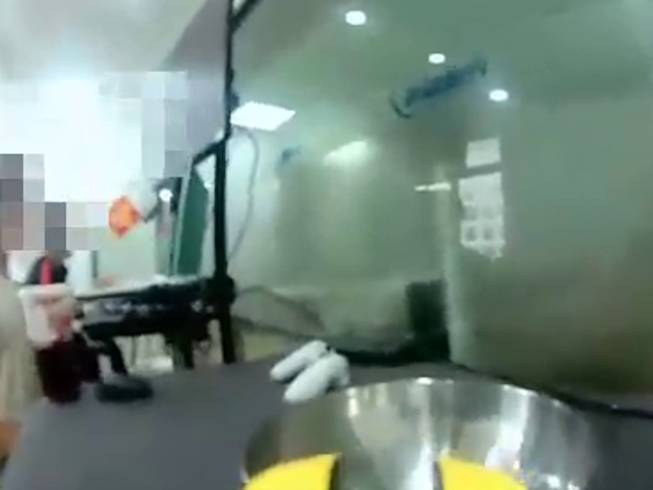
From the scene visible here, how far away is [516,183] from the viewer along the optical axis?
54.9cm

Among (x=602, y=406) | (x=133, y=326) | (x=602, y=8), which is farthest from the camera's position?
(x=133, y=326)

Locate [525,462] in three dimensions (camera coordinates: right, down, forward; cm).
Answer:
(12.6, 14.2, 19.0)

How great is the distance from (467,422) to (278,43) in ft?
4.590

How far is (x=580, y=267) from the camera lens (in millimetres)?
455

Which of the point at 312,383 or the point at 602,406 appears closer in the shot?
the point at 602,406

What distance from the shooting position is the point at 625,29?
0.354 metres

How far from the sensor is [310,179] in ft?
3.516

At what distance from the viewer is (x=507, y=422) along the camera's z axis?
225mm

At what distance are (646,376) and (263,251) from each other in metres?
1.202

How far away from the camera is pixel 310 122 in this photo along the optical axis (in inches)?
42.39

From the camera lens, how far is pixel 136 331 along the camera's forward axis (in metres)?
1.620

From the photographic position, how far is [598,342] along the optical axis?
0.426 m

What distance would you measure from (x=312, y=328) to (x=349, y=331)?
0.597 feet

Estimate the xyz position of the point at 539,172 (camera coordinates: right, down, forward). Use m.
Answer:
(0.325, -0.122, 0.511)

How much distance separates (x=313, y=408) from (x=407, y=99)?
684 millimetres

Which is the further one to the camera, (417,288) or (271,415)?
(417,288)

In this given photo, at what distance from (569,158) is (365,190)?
0.485 m

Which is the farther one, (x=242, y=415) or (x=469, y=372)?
(x=469, y=372)

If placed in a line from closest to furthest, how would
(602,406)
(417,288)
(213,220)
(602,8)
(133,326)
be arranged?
1. (602,406)
2. (602,8)
3. (417,288)
4. (213,220)
5. (133,326)

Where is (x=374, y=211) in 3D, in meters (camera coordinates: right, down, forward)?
(0.108, -0.076, 0.847)

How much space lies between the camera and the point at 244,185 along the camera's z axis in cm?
148.7

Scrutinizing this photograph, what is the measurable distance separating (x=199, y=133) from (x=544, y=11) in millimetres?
697
